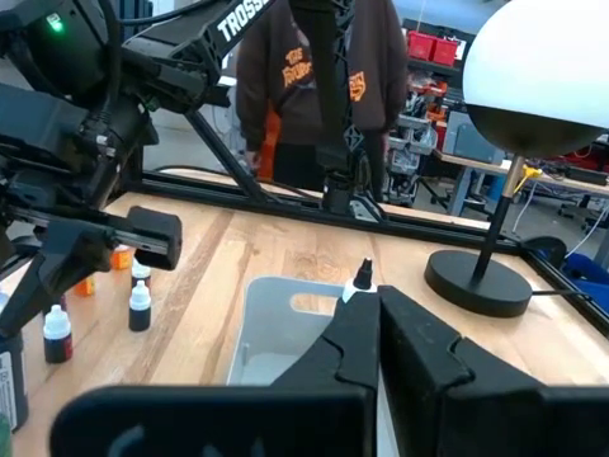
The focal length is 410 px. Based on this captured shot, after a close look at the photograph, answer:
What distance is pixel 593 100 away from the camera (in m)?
0.422

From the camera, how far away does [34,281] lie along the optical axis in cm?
25.7

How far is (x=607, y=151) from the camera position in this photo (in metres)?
3.513

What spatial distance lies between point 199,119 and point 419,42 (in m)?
1.771

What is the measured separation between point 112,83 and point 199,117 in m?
0.370

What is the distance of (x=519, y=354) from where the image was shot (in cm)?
45.1

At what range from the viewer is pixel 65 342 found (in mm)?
339

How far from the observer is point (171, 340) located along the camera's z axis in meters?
0.389

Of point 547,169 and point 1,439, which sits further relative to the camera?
point 547,169

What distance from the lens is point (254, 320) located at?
0.360 meters

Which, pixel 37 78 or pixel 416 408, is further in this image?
pixel 37 78

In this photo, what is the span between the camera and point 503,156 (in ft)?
7.395

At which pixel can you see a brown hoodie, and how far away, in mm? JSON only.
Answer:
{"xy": [278, 92], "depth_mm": 1027}

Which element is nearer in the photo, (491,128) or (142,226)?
(142,226)

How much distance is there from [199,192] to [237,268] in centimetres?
23.6

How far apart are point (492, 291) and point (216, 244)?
0.384m

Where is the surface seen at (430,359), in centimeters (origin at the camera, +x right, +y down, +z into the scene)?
(2.1, 2.1, 6.5)

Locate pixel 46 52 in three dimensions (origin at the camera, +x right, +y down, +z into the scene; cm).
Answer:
(-16.5, -11.3, 27.6)
